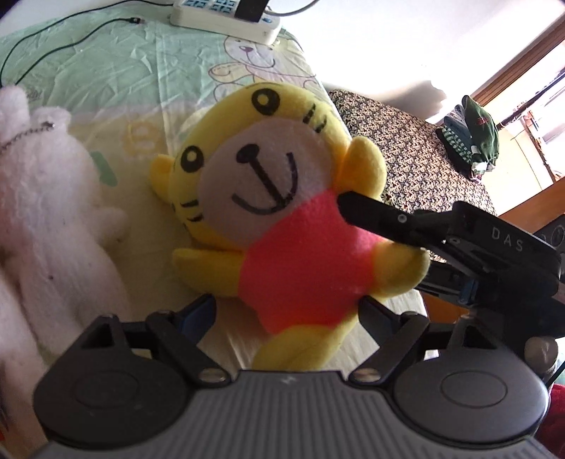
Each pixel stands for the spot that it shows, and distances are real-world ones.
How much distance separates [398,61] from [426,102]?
0.994ft

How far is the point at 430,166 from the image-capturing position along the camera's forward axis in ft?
2.153

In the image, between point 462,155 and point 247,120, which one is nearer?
point 247,120

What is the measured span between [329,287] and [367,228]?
36 millimetres

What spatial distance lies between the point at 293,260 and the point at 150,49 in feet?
0.986

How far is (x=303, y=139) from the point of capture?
5.10 inches

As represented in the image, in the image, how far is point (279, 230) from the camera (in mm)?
132

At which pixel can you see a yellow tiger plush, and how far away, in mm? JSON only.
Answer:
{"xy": [283, 198], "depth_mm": 131}

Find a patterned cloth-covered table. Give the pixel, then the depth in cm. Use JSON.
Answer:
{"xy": [406, 148], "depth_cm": 62.2}

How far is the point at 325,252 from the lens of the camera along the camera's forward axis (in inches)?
5.12

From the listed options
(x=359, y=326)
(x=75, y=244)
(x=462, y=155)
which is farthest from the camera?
(x=462, y=155)

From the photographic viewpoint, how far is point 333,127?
0.440 ft

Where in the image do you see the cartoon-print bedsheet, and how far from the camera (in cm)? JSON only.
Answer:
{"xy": [117, 78], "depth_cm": 18.8}

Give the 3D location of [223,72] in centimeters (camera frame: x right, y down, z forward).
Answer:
(-7.8, -18.6, 25.2)

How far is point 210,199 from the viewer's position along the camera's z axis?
5.15 inches

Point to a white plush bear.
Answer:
(53, 198)

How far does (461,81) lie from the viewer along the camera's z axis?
0.706 m

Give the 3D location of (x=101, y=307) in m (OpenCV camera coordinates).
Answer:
(-0.097, 0.037, 0.104)

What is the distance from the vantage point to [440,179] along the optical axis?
65.4 cm

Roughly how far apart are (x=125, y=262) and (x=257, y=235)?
0.091 meters

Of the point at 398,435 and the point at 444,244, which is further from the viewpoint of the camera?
the point at 444,244
